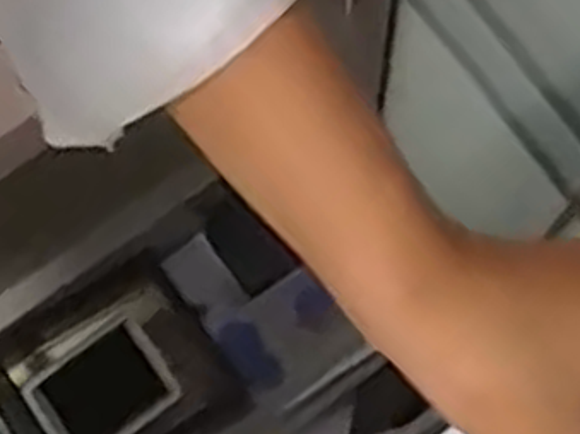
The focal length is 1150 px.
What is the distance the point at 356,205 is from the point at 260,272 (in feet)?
1.07

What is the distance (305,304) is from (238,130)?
1.030ft

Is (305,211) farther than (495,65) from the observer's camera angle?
No

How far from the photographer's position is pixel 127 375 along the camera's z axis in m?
0.59

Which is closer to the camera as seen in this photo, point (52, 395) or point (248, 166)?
point (248, 166)

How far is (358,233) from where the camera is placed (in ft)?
0.99

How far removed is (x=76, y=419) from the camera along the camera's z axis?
1.919 ft

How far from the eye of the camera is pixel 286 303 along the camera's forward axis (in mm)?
615

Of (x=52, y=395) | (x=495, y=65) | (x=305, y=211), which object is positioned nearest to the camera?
(x=305, y=211)

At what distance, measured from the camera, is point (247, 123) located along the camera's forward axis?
12.05 inches

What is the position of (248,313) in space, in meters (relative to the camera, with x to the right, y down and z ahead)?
(-0.022, 0.052, 0.619)

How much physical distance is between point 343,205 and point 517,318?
0.183 feet

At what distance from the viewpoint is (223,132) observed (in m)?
0.31

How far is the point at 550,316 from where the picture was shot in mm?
306

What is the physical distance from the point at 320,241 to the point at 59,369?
324 mm

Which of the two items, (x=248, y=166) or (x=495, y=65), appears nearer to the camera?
(x=248, y=166)

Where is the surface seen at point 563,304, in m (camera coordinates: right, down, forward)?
(0.074, 0.024, 0.307)

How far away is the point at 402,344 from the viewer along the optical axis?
30.6 centimetres

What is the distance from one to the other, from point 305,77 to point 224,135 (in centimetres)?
2.9

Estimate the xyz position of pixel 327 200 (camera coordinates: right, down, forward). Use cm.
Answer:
(1.0, -0.4, 30.2)

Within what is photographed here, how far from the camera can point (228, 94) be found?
305 mm

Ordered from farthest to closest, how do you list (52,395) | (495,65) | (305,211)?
1. (495,65)
2. (52,395)
3. (305,211)
